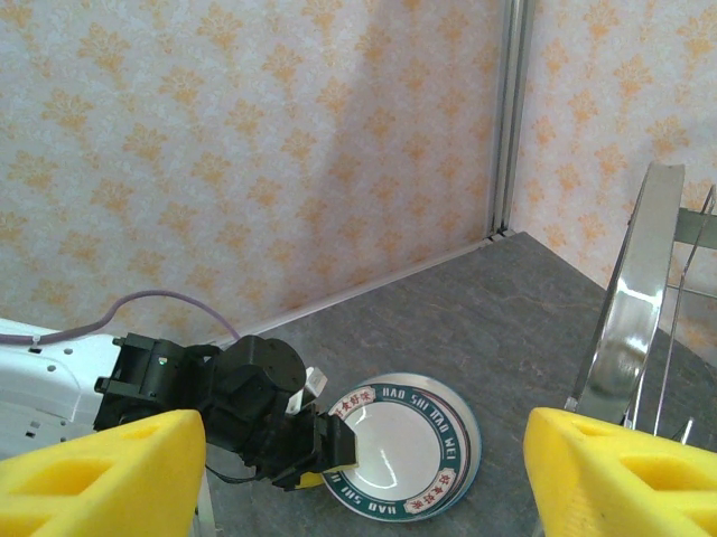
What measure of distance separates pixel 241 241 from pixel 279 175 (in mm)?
133

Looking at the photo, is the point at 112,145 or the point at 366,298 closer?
the point at 112,145

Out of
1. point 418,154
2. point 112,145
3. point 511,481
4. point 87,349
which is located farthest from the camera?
point 418,154

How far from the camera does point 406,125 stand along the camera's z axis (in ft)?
2.480

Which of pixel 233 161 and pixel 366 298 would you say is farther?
pixel 366 298

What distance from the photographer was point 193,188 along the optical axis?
0.665 metres

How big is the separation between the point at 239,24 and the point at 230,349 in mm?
433

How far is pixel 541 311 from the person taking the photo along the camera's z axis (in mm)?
736

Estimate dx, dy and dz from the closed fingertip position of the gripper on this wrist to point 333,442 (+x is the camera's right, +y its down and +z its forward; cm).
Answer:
(-3.2, 15.6, 37.6)

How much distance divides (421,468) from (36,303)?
616 mm

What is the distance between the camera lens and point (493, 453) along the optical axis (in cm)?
55.7

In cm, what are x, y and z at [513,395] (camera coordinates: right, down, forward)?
(21.4, 18.6, 61.9)

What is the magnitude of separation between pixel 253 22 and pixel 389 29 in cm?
20.3

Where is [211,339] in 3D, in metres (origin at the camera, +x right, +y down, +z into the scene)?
(-0.285, 0.141, 0.821)

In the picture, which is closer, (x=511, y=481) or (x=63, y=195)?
(x=511, y=481)

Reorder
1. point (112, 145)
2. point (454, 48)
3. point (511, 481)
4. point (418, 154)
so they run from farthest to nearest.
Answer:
point (418, 154) > point (454, 48) > point (112, 145) > point (511, 481)

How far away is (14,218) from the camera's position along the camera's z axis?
58.8 centimetres

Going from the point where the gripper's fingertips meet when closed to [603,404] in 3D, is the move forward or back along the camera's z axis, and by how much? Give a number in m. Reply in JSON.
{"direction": "forward", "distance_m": 0.107}

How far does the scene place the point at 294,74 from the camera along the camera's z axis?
63.4 cm

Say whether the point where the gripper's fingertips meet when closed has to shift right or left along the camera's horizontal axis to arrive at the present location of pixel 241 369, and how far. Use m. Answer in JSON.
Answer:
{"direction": "left", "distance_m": 0.104}

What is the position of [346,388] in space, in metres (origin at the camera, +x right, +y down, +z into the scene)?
(-0.025, 0.187, 0.660)

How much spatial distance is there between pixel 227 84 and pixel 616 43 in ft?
1.766

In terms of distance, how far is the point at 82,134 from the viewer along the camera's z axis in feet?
1.860

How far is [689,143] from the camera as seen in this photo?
552 mm

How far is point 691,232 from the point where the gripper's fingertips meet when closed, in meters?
0.340

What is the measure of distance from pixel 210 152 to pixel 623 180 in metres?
0.623

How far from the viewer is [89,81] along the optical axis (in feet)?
1.766
